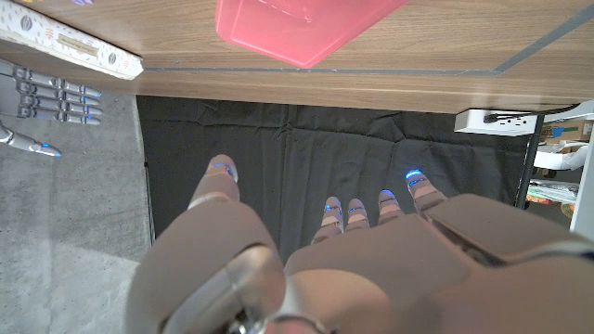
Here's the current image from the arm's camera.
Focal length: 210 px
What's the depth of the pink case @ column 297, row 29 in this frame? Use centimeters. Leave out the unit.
20.8

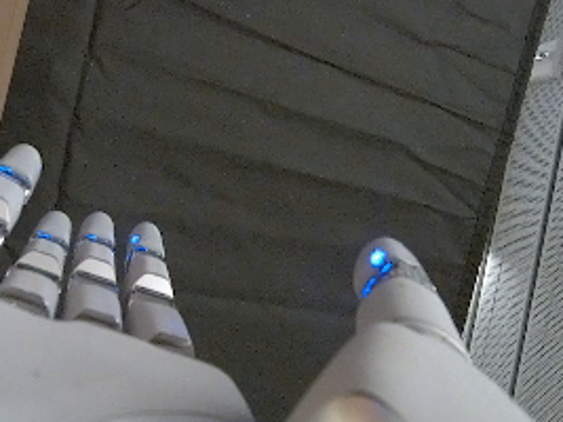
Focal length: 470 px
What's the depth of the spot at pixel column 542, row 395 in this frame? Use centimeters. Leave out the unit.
156.7

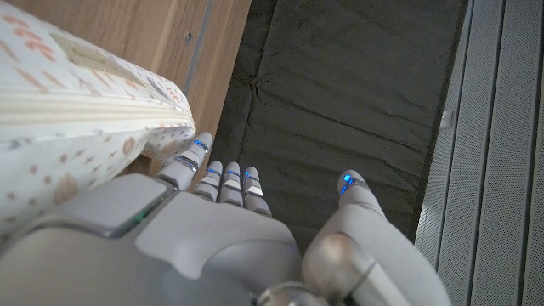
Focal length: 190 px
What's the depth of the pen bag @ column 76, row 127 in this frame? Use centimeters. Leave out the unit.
6.6

